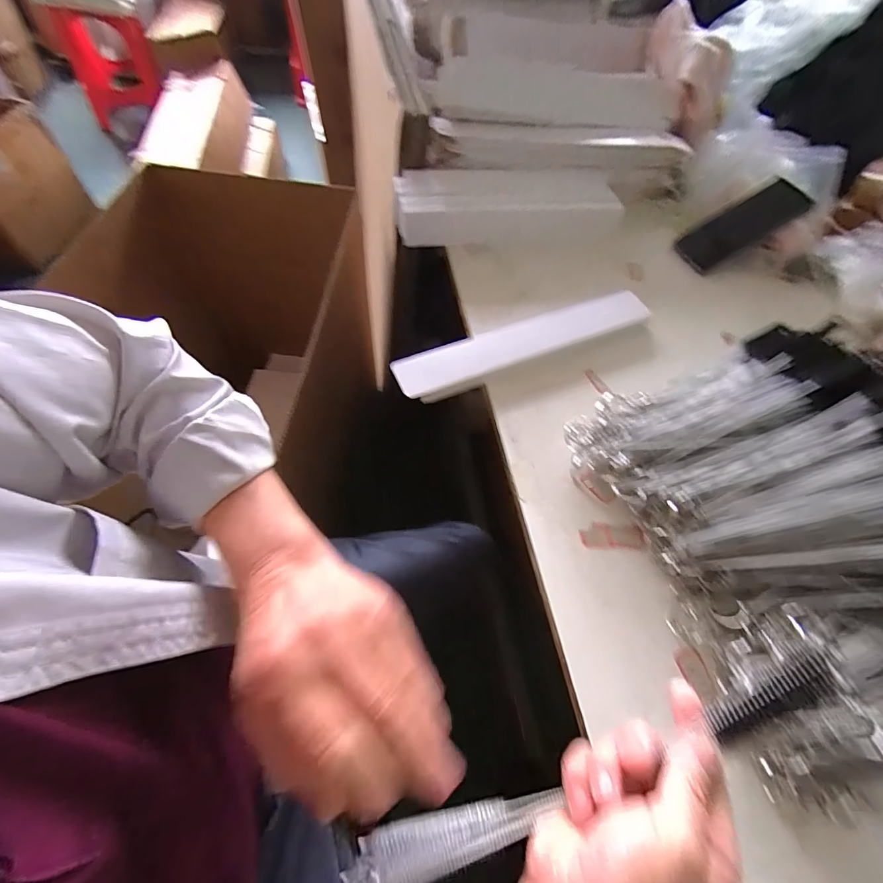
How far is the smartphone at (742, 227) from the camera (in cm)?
59.2
